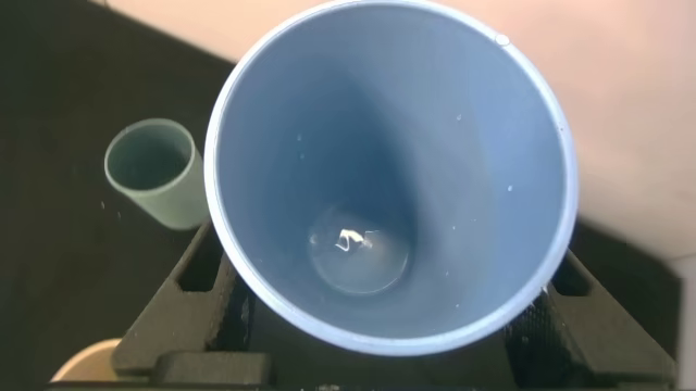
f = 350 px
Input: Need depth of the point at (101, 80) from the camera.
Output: 17.4 in
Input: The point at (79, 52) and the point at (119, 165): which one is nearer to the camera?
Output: the point at (119, 165)
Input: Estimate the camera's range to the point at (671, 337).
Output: 14.4 in
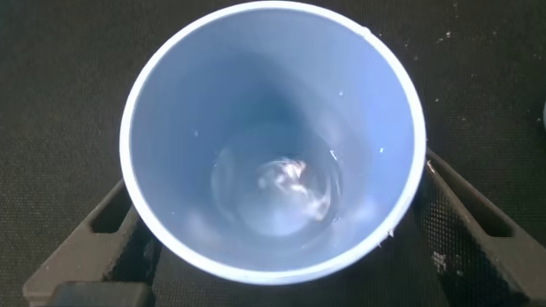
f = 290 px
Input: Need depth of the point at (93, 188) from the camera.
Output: 6.9 in
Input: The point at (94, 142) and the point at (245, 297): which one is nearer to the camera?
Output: the point at (245, 297)
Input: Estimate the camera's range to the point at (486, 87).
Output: 7.4 in
